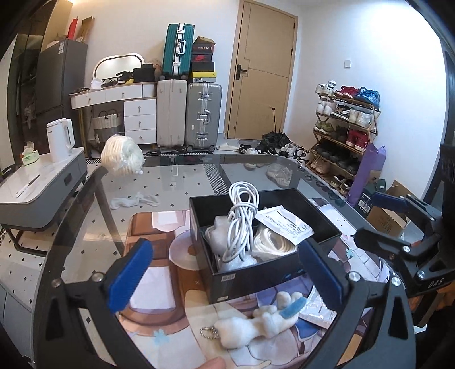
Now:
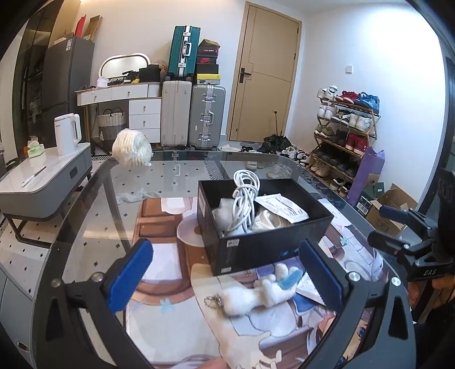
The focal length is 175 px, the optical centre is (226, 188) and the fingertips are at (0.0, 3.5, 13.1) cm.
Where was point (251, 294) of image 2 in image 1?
[250, 326]
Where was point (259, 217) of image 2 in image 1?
[259, 237]
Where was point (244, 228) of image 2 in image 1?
[241, 256]
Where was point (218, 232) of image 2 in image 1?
[213, 256]
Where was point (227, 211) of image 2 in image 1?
[223, 234]
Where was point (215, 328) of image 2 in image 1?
[212, 360]
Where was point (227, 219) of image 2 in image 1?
[223, 244]
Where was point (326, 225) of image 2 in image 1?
[334, 243]
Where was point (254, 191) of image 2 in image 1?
[253, 209]
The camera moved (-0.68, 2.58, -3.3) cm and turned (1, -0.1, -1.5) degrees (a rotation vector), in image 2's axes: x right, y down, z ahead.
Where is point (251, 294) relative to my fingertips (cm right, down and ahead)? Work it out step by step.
In image 1: (250, 326)
Lens distortion: too large to triangulate
Depth ≈ 16.3 cm
Right of the camera ≈ 2.8 cm
Down from the camera ≈ 11.5 cm
From the fingertips = (right, down, depth) - fingertips = (2.8, 11.5, 16.3) - (0.0, 3.5, 13.1) = (2.8, 8.0, 3.2) cm
If I closed now, would that point be between the fingertips? no
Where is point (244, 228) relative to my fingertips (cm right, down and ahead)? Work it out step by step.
In image 1: (241, 256)
Lens distortion: too large to triangulate
Depth ≈ 19.2 cm
Right of the camera = (x - centre x) · depth / focal length = (244 - 226) · 19.2 / 175 = 2.0 cm
Down from the camera = (y - centre y) · depth / focal length = (228 - 188) · 19.2 / 175 = 4.4 cm
From the fingertips = (right, down, depth) - fingertips = (2.0, 4.4, 19.2) - (0.0, 3.5, 13.1) = (2.0, 0.9, 6.1) cm
If I closed now, would that point be between the fingertips? no
